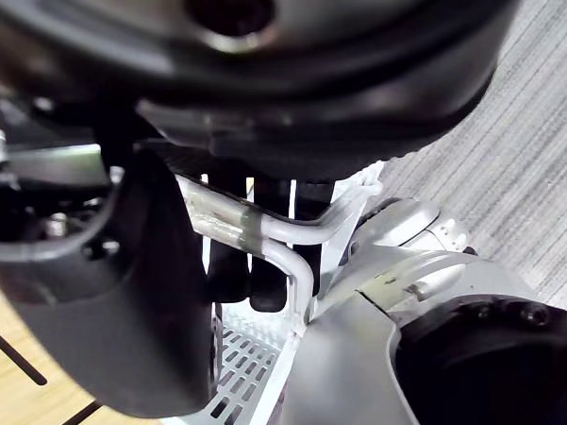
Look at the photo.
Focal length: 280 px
### What's the extra depth of the spot at <357, 343> beyond the spot at <213, 234>, in inches? Answer in JSON.
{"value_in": 1.2}

### camera to the spot at <365, 302> longer than camera to the spot at <533, 342>? Answer in JSON.
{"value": true}

### At what distance from the camera does the spot at <478, 303> appear, in inches? Answer in JSON.
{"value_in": 5.0}

### How far apart, point to point, are the spot at <213, 234> and the spot at <357, 343>, in inches? Answer in JSON.
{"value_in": 3.0}

### Need depth of the spot at <306, 239> from the camera. (Unit: inches) Answer in JSON.
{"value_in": 3.4}

### Estimate the distance from the camera to the spot at <381, 416>. (Unit: inches) Answer in JSON.
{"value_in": 3.4}

### If you measured straight from the spot at <306, 239> to the spot at <365, 302> with a ruler, what would you get, in inches? Answer in JSON.
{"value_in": 3.0}

### What is the direct line distance between the spot at <478, 303> and the spot at <381, 416>, in inches? Answer in JSON.
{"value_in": 2.9}

